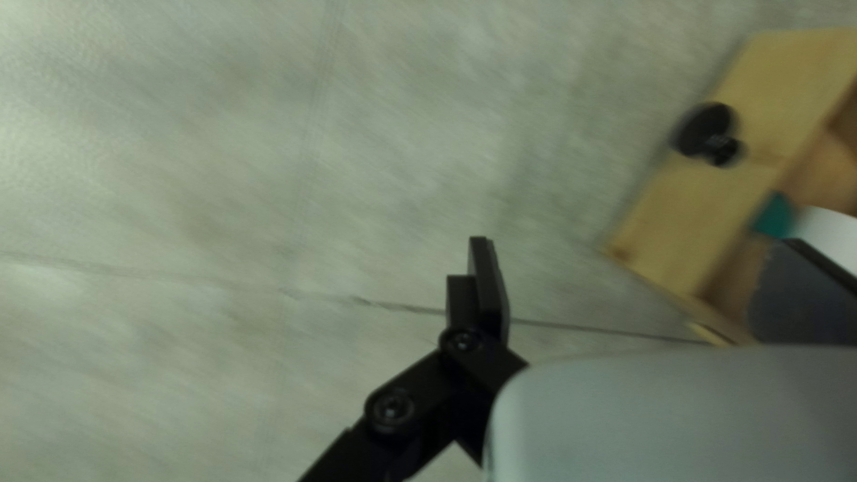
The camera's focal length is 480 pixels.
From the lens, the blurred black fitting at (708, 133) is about 9.5 in away.
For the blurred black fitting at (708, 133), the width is 1.2 in.
